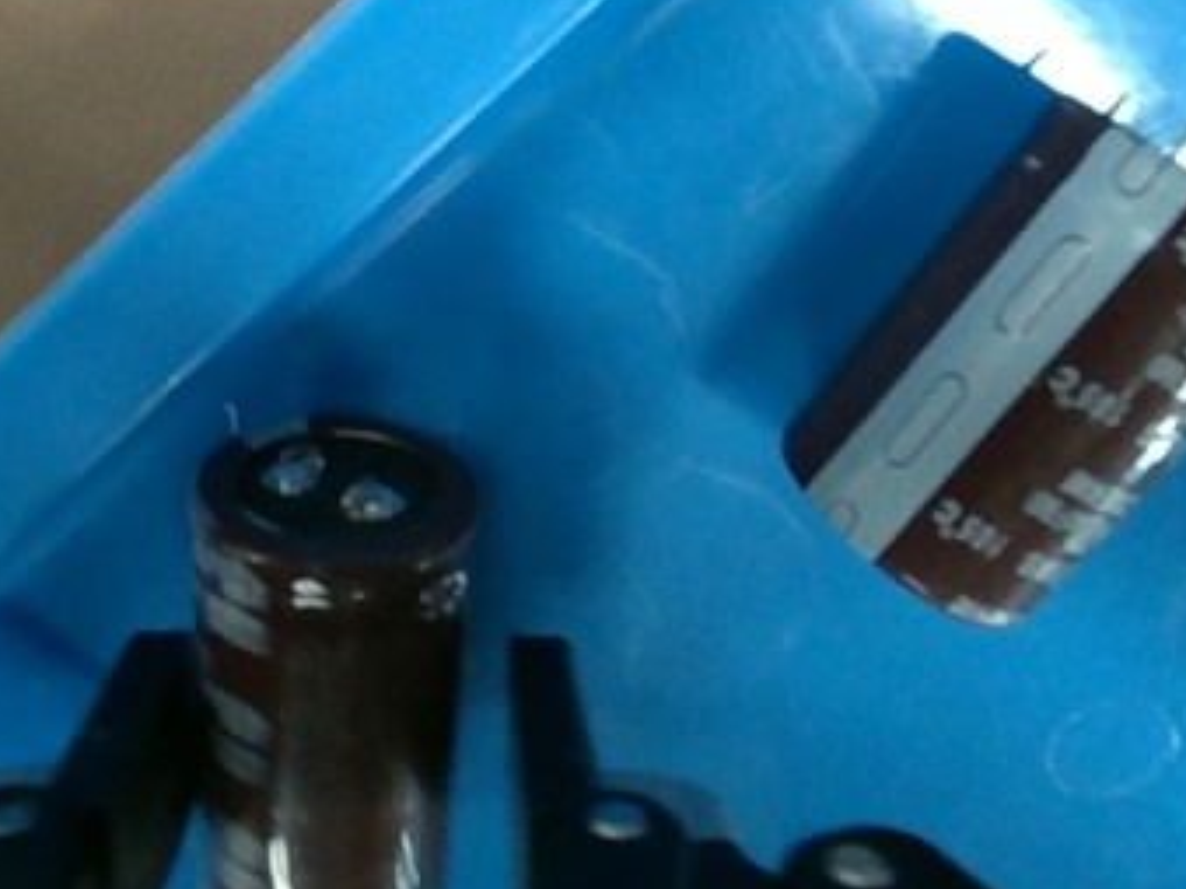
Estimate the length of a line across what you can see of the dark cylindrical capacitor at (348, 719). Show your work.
Physical span ≈ 2.5 cm
Edges: (211, 719), (453, 719)
Span in pixels = 453 − 211 = 242 px
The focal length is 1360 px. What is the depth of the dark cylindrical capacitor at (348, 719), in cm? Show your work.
Distance from the camera = focal length × physical span ÷ span in pixels = 1360 × 2.5 ÷ 242 = 14.0 cm
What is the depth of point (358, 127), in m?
0.112
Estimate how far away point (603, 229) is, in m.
0.147
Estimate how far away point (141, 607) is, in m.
0.165
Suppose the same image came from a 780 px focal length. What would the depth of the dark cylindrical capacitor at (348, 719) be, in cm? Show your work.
Distance from the camera = focal length × physical span ÷ span in pixels = 780 × 2.5 ÷ 242 = 8.1 cm
